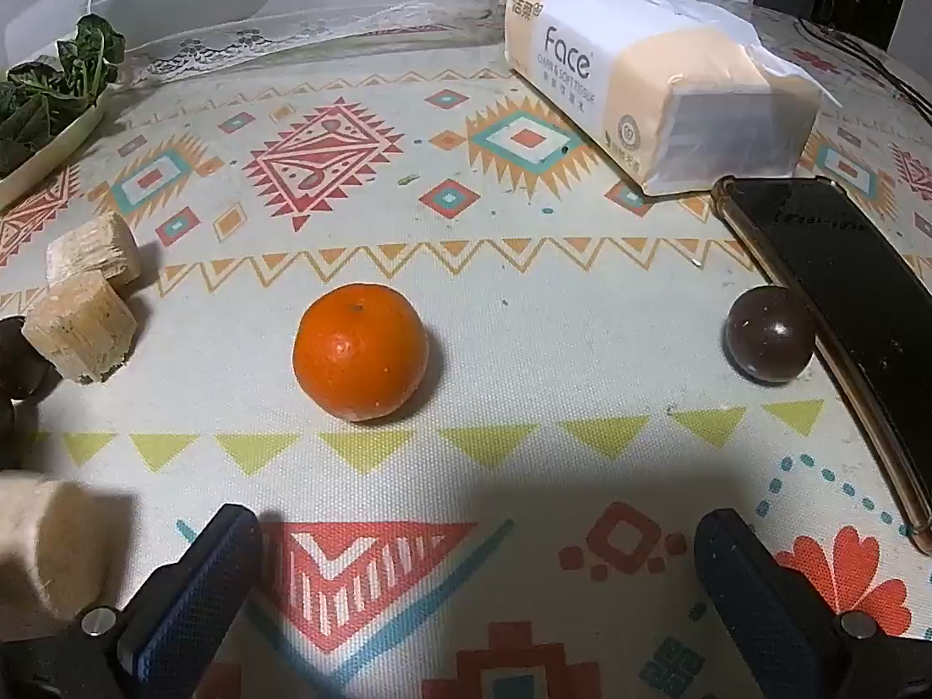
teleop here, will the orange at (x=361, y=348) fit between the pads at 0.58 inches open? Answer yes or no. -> No.
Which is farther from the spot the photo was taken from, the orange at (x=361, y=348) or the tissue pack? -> Probably the tissue pack.
